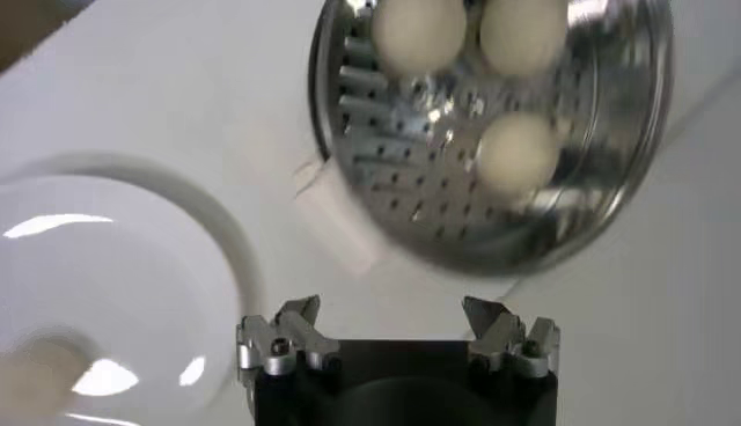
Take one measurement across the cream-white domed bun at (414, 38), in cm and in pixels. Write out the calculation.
True size ~ 7.2 cm
Edge pixels: (372, 38), (464, 38)
Size in pixels = 464 - 372 = 92 px
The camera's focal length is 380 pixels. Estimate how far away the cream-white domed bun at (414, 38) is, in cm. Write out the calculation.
Distance from the camera = focal length * true size / size in pixels = 380 * 7.2 / 92 = 29.7 cm
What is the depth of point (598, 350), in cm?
61.2
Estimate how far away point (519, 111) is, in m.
0.354
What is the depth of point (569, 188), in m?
0.364
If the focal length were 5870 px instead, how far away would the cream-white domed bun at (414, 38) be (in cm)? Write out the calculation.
Distance from the camera = focal length * true size / size in pixels = 5870 * 7.2 / 92 = 459.4 cm
